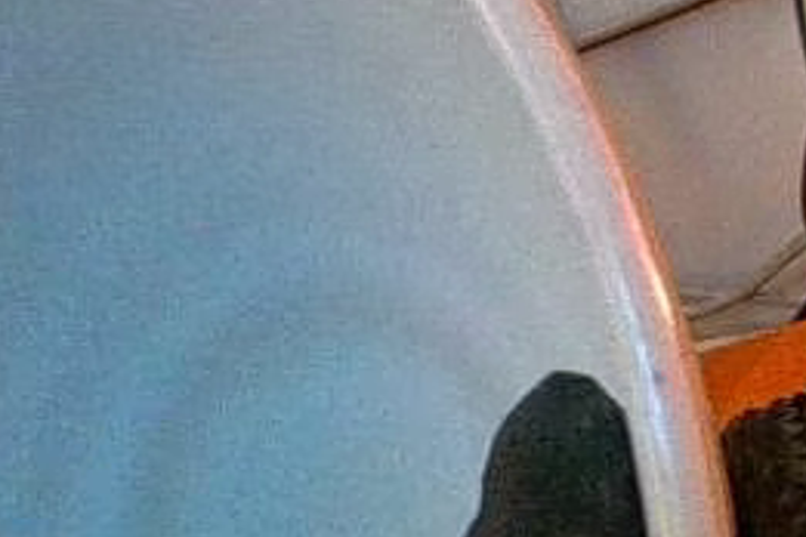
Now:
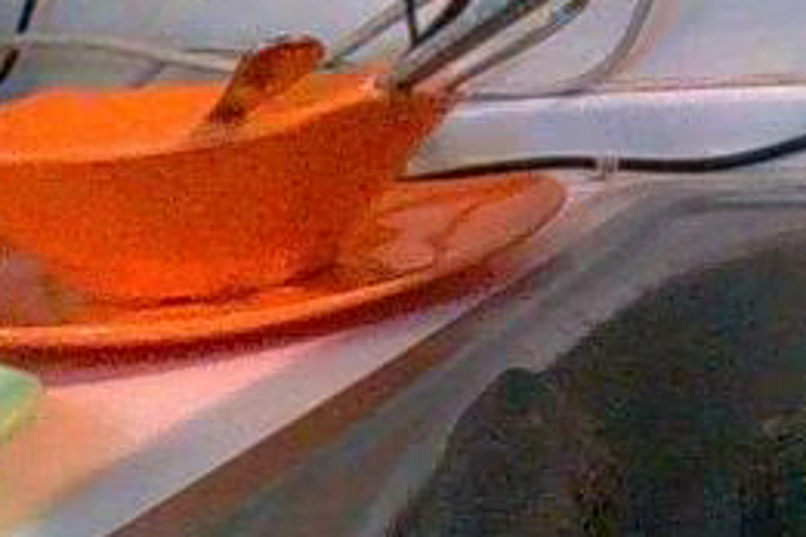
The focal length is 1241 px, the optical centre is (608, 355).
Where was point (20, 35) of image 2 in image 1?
hidden
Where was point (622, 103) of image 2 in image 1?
out of view
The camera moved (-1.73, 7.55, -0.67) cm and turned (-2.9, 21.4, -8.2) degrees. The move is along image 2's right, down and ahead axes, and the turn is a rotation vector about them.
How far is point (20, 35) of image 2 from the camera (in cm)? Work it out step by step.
In image 1: hidden, so can't triangulate
Depth: about 66.4 cm
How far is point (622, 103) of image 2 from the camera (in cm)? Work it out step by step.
In image 1: out of view, so can't triangulate
Depth: about 57.4 cm
